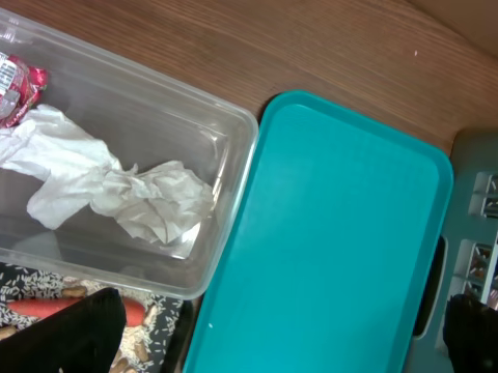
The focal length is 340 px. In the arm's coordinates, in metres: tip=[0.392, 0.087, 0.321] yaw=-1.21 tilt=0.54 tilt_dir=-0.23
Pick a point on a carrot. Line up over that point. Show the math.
Carrot: at (40, 309)
Where the gripper would land: (200, 214)
Offset right in the image ≈ -0.161 m
Offset up in the image ≈ -0.100 m
Image right, in the arm's axes = (cos(yaw), sin(yaw)) = (cos(-1.21), sin(-1.21)) = (0.353, -0.936)
Image up, in the arm's axes = (-sin(yaw), cos(yaw)) = (0.936, 0.353)
Move = offset right · image right + offset up · image up = -0.161 · (0.353, -0.936) + (-0.100) · (0.936, 0.353) = (-0.150, 0.115) m
Target = tip + move = (0.392, 0.087) + (-0.150, 0.115) = (0.242, 0.202) m
Distance to move = √((-0.150)² + 0.115²) = 0.189 m
Lined up before moving (within 0.02 m)? 0.189 ≥ 0.02, so no
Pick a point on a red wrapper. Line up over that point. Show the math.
Red wrapper: at (12, 83)
Where the gripper would land: (200, 214)
Offset right in the image ≈ -0.168 m
Offset up in the image ≈ 0.122 m
Image right, in the arm's axes = (cos(yaw), sin(yaw)) = (cos(-1.21), sin(-1.21)) = (0.353, -0.936)
Image up, in the arm's axes = (-sin(yaw), cos(yaw)) = (0.936, 0.353)
Move = offset right · image right + offset up · image up = -0.168 · (0.353, -0.936) + 0.122 · (0.936, 0.353) = (0.055, 0.200) m
Target = tip + move = (0.392, 0.087) + (0.055, 0.200) = (0.447, 0.287) m
Distance to move = √(0.055² + 0.200²) = 0.207 m
Lined up before moving (within 0.02 m)? 0.207 ≥ 0.02, so no
